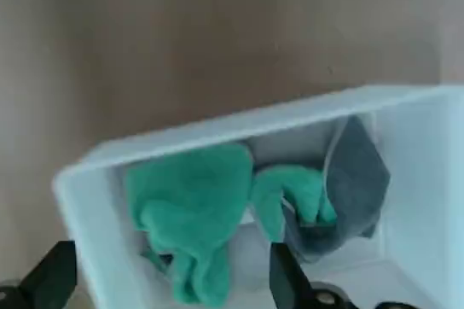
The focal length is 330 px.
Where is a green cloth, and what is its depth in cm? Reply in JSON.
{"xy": [299, 183], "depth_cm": 33.7}
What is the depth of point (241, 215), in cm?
33.8
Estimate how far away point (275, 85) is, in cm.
33.0
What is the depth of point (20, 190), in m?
0.345
